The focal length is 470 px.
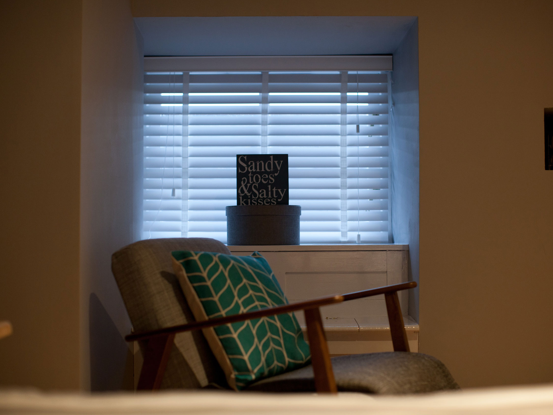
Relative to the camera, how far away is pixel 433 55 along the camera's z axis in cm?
222

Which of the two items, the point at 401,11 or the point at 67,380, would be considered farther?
the point at 401,11

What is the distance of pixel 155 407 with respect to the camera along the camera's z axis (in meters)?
0.55

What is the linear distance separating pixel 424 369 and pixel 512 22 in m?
1.74

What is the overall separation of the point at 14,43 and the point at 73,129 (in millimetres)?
358

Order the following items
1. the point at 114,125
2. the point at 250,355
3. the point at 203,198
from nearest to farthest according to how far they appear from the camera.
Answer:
1. the point at 250,355
2. the point at 114,125
3. the point at 203,198

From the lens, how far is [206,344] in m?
1.54

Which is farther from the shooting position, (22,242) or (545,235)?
(545,235)

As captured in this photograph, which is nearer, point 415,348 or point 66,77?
point 66,77

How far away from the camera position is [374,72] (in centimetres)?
274

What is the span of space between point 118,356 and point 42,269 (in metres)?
0.60

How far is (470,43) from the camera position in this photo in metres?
2.21

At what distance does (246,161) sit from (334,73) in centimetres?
76

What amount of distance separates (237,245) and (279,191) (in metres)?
0.38

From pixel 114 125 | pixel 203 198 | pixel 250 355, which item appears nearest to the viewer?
pixel 250 355

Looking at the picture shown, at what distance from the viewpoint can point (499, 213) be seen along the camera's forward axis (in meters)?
2.17

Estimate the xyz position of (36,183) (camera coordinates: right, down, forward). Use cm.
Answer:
(-82, -8, 163)

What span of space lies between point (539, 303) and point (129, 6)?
2379 mm

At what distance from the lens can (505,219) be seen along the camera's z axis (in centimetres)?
217

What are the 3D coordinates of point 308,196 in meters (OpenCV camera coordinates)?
(0.19, -0.06, 2.73)

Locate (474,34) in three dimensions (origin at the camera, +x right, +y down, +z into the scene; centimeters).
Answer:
(94, -82, 222)

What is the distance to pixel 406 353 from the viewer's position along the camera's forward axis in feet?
5.00

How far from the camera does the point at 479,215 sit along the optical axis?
217 centimetres
